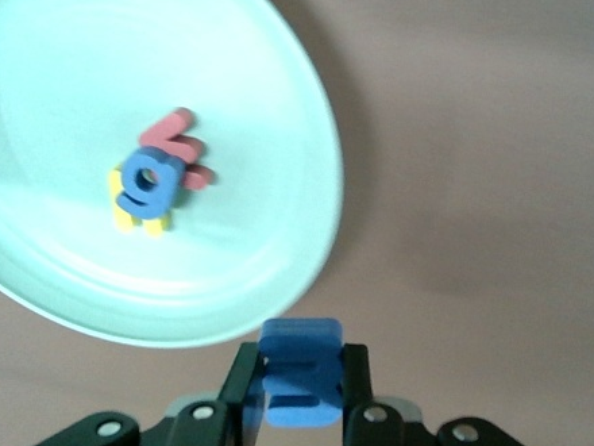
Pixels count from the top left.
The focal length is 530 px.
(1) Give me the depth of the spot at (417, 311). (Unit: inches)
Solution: 10.2 inches
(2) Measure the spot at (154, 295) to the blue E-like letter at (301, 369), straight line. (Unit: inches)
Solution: 5.7 inches
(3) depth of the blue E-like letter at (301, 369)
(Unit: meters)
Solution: 0.151 meters
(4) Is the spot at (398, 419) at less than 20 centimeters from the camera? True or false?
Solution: true
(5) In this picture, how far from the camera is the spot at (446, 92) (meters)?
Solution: 0.199 meters
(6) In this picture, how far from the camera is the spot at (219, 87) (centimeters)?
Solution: 21.3 centimeters
